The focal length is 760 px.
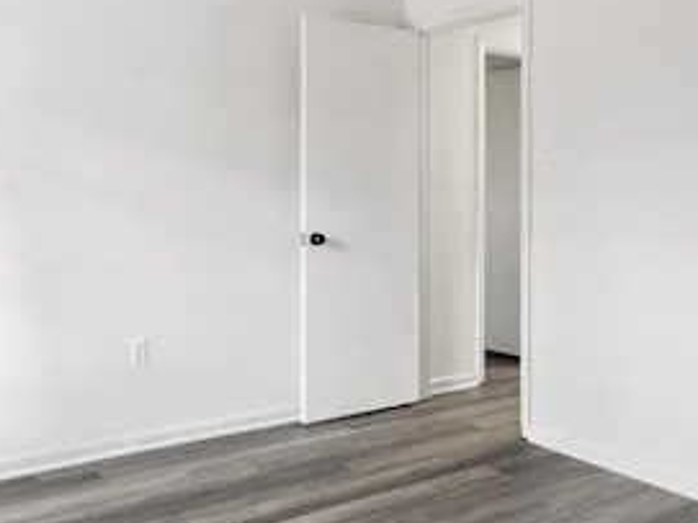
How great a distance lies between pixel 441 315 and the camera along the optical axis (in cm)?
457

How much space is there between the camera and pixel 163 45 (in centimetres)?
337

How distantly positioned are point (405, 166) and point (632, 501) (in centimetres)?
195

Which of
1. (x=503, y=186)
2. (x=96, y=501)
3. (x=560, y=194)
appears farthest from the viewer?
(x=503, y=186)

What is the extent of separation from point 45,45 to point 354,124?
1.58m

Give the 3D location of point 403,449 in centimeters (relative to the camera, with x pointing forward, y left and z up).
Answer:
(358, -24, -84)

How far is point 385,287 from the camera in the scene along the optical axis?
412 cm

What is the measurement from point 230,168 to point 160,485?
1459mm

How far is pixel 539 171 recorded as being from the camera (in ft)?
11.7

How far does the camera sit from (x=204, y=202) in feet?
11.7

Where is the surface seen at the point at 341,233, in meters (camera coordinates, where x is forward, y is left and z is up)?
(3.94, 0.05, 0.16)

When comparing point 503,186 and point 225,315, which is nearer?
point 225,315

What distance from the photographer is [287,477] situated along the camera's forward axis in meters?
3.22

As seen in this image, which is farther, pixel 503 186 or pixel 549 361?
pixel 503 186

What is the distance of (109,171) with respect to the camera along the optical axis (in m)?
3.27

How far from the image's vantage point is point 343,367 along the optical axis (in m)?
4.00

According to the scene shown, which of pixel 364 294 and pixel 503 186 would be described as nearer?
pixel 364 294

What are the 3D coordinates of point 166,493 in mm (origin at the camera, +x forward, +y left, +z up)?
(3032, 723, -892)

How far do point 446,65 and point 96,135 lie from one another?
2.16 meters

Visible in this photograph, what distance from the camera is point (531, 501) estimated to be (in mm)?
3028

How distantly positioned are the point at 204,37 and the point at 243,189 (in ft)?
2.48

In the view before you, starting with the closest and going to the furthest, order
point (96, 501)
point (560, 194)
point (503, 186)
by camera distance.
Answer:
point (96, 501) < point (560, 194) < point (503, 186)

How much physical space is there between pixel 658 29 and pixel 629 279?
1032mm
